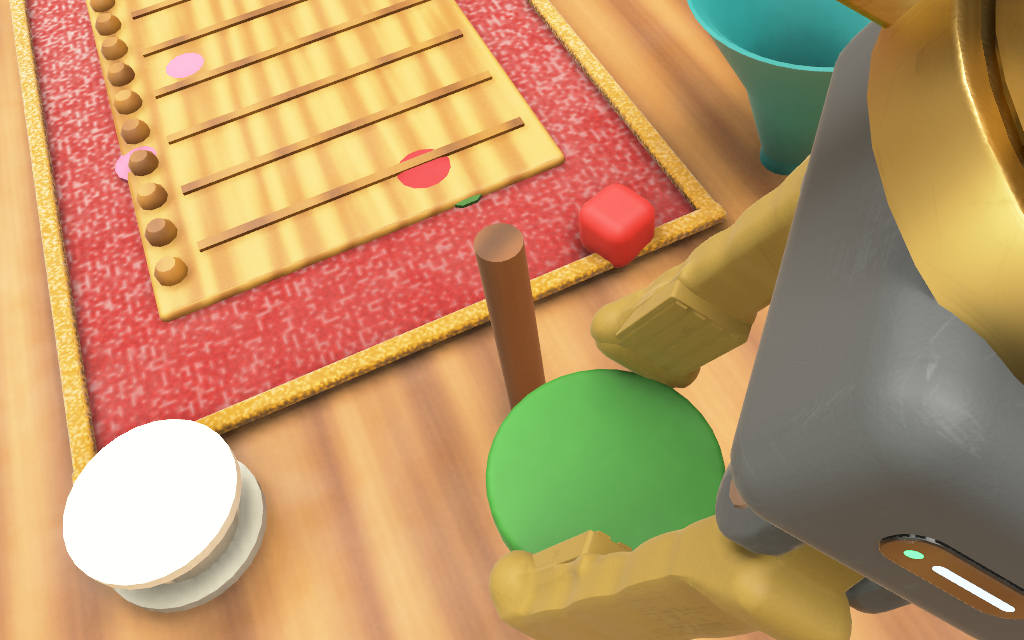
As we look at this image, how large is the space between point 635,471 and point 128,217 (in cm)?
35.9

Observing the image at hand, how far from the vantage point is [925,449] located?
0.259ft

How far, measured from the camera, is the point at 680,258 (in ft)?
1.344

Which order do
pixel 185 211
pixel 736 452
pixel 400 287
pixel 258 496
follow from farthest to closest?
pixel 185 211 → pixel 400 287 → pixel 258 496 → pixel 736 452

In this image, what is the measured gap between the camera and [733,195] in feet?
1.407

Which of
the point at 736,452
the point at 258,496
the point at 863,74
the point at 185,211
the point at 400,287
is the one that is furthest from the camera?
the point at 185,211

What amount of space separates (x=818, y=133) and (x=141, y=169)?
0.427 meters

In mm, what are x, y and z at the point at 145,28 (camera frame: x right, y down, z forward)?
(-238, -189, 555)

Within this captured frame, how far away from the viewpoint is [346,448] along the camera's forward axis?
14.59 inches

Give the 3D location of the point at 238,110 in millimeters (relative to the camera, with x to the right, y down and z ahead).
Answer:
(-158, -121, 494)

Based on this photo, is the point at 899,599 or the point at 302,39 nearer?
the point at 899,599

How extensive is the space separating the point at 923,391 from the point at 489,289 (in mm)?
206

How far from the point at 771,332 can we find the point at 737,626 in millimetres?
55

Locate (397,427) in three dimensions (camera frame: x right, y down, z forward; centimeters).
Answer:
(-5.0, 4.7, 37.4)

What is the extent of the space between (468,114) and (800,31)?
0.176 metres

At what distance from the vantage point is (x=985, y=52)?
0.084 meters

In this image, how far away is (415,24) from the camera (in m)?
0.526

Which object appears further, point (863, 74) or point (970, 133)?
point (863, 74)

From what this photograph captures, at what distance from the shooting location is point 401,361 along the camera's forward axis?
39.4 centimetres

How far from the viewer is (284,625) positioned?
1.081 ft

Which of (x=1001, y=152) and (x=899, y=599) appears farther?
(x=899, y=599)

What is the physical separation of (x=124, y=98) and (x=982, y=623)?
51.9 cm

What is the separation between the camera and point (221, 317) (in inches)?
16.39
